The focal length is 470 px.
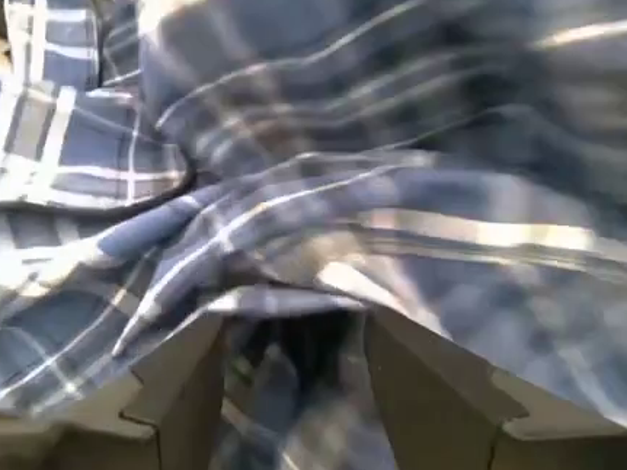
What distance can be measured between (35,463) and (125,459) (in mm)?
12

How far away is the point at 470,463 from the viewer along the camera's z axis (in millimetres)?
68

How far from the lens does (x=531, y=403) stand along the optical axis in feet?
0.217

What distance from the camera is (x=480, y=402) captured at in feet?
0.220

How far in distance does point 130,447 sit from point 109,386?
23 millimetres

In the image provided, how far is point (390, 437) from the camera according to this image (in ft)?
0.309

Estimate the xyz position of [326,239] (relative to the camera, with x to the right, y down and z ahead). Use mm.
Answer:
(3, 1, 118)

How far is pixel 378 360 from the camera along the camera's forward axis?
9.9 cm

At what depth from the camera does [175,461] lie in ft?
0.196

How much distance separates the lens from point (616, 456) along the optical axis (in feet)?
0.150

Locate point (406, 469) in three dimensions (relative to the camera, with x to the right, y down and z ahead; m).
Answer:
(0.017, 0.043, 0.087)

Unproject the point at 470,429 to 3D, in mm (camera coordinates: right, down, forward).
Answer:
(22, 27, 67)

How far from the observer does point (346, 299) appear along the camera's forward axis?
0.112 meters

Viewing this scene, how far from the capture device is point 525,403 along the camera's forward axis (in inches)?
2.61
